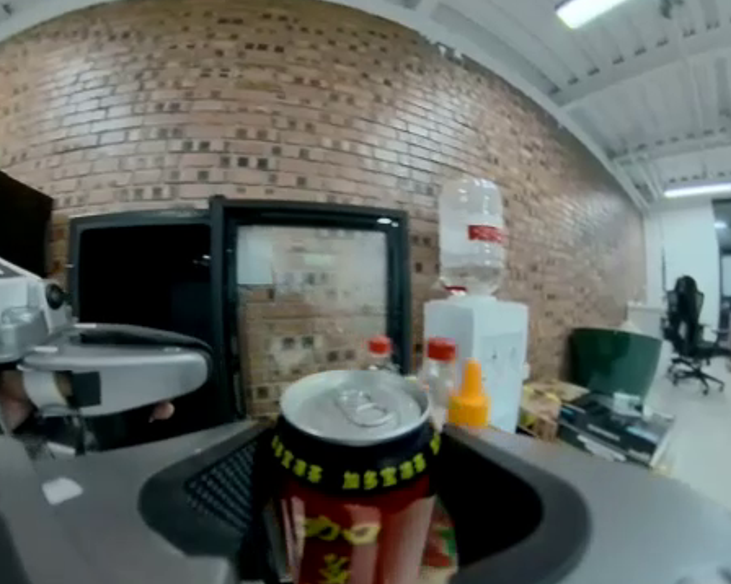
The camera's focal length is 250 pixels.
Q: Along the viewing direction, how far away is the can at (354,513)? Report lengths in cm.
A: 5.9
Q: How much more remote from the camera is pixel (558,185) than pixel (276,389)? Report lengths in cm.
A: 111.3
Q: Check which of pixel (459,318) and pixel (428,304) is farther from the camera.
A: pixel (428,304)
